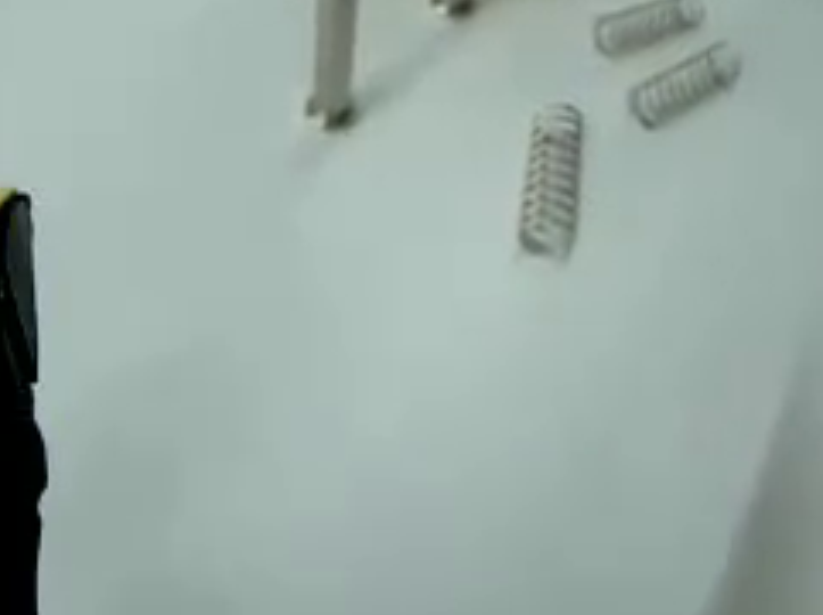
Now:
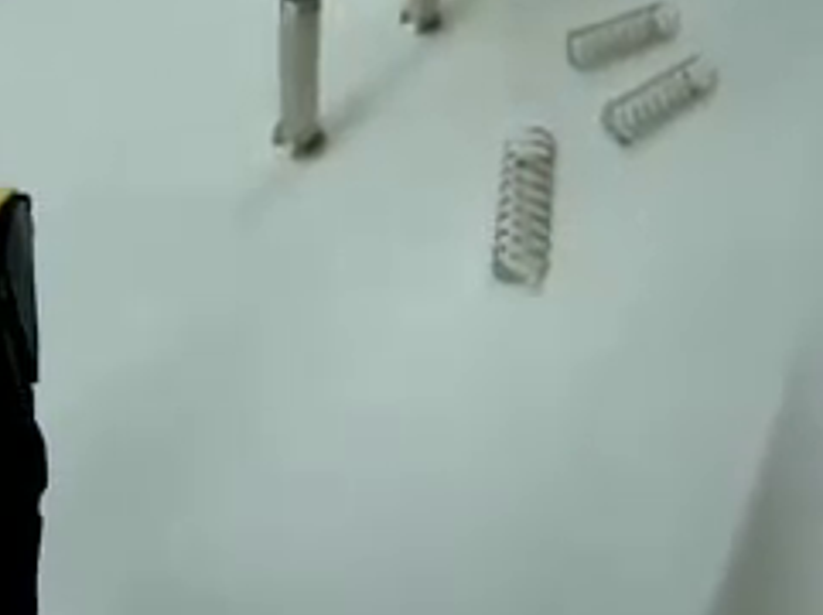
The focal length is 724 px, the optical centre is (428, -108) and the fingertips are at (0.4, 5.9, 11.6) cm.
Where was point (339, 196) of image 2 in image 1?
[366, 173]
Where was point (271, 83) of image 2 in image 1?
[305, 54]
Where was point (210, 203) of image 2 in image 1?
[234, 180]
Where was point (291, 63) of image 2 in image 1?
[328, 33]
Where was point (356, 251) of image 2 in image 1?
[383, 224]
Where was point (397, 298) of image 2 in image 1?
[422, 272]
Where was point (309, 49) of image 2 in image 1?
[346, 20]
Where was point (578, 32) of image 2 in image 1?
[606, 18]
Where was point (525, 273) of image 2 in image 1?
[551, 245]
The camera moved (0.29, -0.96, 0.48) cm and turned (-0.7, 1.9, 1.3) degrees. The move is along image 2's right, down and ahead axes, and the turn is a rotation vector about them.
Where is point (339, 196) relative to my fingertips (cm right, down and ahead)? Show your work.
Match in image 1: (366, 173)
Lens distortion: too large to triangulate
Depth by eye ~ 20.0 cm
Right of the camera ~ -2.6 cm
Down from the camera ~ 9.0 cm
Offset = (right, down, depth) - fingertips = (-2.6, 9.0, 20.0) - (0.4, 5.9, 11.6) = (-3.0, 3.1, 8.4) cm
Is that point where the fingertips would close? no
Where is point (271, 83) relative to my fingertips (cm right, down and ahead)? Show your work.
Match in image 1: (305, 54)
Lens distortion: too large to triangulate
Depth by eye ~ 24.2 cm
Right of the camera ~ -5.5 cm
Down from the camera ~ 6.7 cm
Offset = (right, down, depth) - fingertips = (-5.5, 6.7, 24.2) - (0.4, 5.9, 11.6) = (-5.9, 0.8, 12.6) cm
Is that point where the fingertips would close? no
